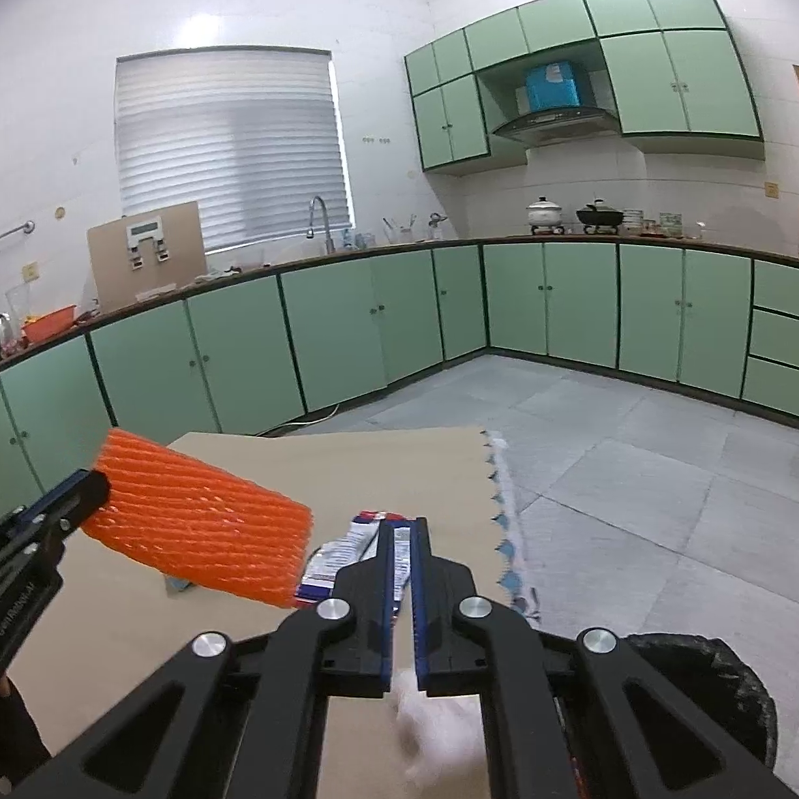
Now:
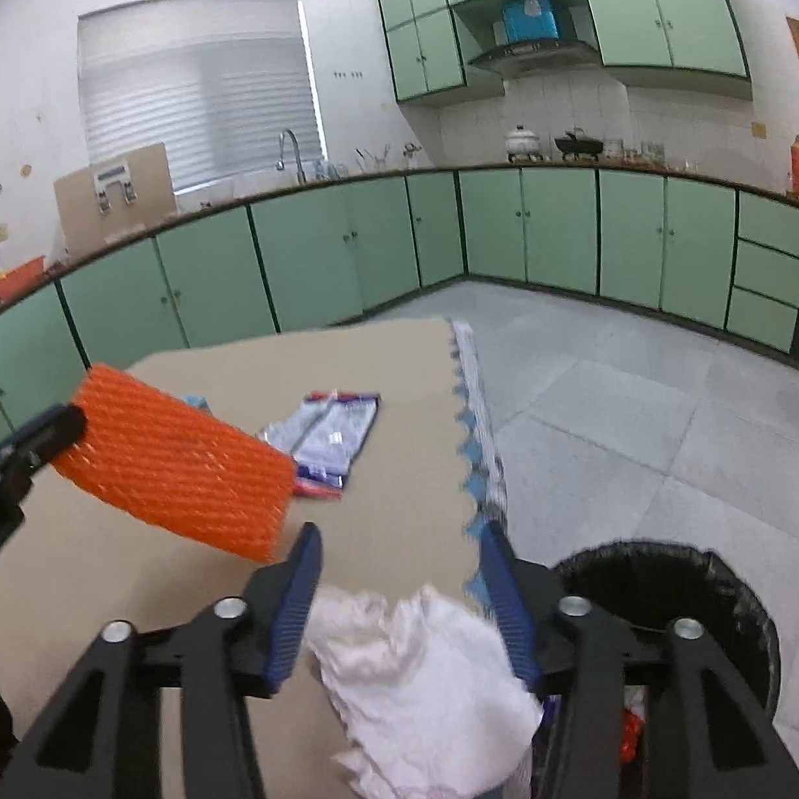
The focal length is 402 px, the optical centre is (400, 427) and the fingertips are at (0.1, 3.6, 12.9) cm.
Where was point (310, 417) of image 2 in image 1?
[362, 540]
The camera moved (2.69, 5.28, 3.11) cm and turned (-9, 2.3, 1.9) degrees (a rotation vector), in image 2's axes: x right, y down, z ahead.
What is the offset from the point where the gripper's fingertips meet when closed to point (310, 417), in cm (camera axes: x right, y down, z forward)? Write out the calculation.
Same point in image 1: (362, 540)
Lens distortion: small
Corrected for the turn = (362, 540) rotated by (9, -2.3, -1.9) degrees = (350, 476)
Shift in y = 476 - 417 = 59 px
Pixels from centre = 476 - 427 = 49 px
Depth = (focal length × move down - pixels from centre × move ahead) / shift = (402 × 5.28 - 49 × 3.11) / 59 = (2122.56 - 152.39) / 59 = 1970.17 / 59 = 33.4 cm
Right of the camera ≈ -7.7 cm
Down from the camera ≈ -0.8 cm
From the fingertips = (right, down, depth) - fingertips = (-7.7, -0.8, 33.4) - (0.1, 3.6, 12.9) = (-7.8, -4.4, 20.5) cm
Between the fingers? no
